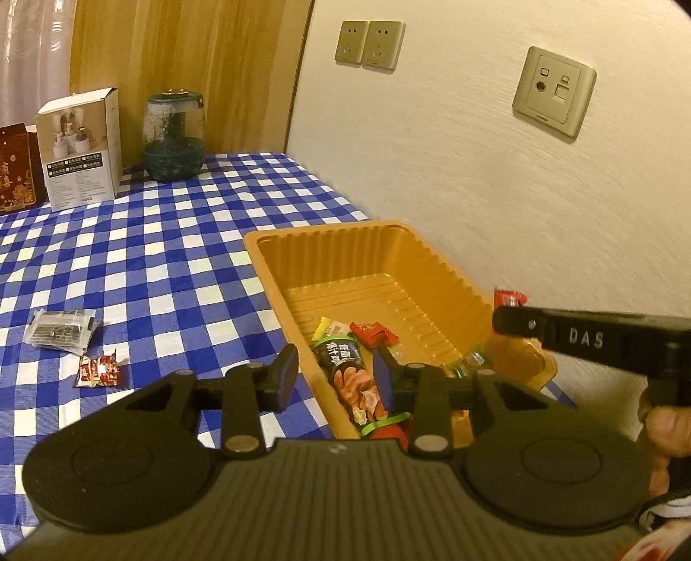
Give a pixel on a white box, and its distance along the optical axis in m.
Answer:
(80, 146), 0.365 m

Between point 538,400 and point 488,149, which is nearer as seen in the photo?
point 538,400

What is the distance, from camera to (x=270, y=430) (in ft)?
0.74

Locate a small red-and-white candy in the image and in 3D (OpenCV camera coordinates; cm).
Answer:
[97, 371], at (-20.6, 8.5, 21.3)

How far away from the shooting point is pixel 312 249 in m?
0.36

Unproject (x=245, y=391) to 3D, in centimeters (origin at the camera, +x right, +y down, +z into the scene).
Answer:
(-2.5, 3.3, 8.3)

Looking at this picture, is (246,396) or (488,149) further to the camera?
(488,149)

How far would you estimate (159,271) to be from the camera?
0.34 m

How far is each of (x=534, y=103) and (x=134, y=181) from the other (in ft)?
2.12

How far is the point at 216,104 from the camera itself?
587 millimetres

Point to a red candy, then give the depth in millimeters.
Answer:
(370, 333), 299 millimeters

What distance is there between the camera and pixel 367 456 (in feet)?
0.19

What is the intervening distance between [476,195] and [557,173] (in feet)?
0.37

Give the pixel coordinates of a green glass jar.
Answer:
(173, 134)

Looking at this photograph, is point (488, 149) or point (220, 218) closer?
point (488, 149)

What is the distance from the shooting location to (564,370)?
0.979ft

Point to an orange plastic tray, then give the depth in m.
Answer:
[328, 230], 0.360 m

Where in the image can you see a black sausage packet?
(345, 367)

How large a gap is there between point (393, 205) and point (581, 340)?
40.9 cm

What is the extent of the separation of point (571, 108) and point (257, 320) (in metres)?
0.40

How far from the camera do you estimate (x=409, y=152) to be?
1.462ft

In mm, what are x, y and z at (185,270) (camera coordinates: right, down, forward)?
(-179, -3, 355)

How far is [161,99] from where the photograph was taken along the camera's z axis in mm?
437
